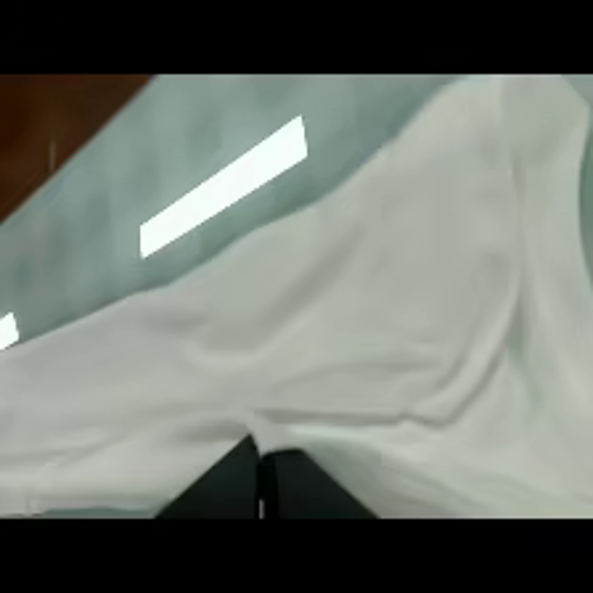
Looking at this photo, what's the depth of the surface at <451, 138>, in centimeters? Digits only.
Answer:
32.9
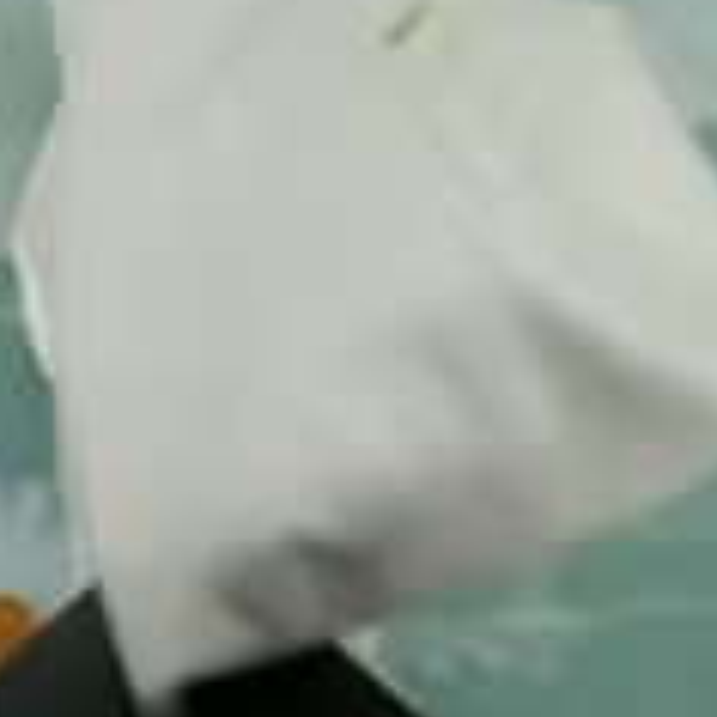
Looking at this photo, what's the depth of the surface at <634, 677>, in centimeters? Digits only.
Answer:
39.3
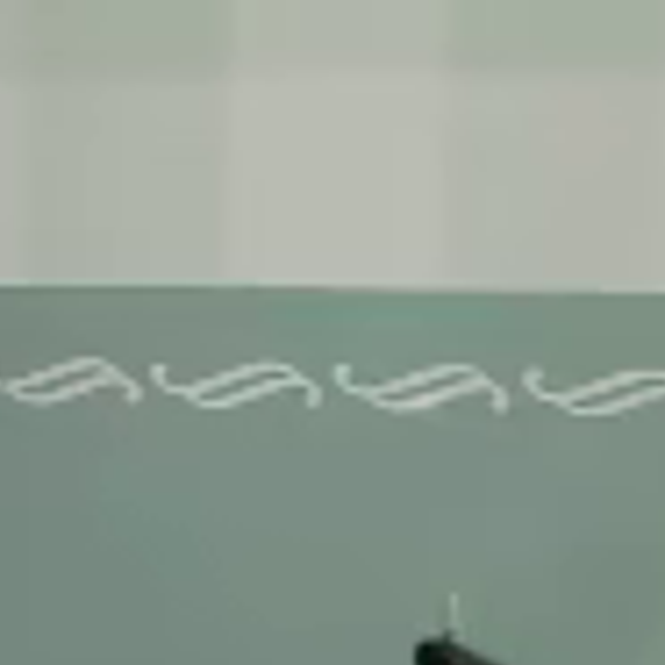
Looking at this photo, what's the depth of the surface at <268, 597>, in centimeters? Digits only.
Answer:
34.1
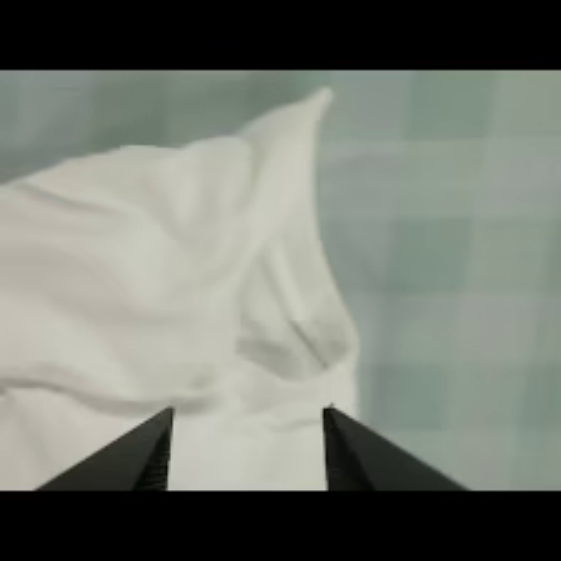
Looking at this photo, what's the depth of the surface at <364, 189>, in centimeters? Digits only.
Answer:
29.9
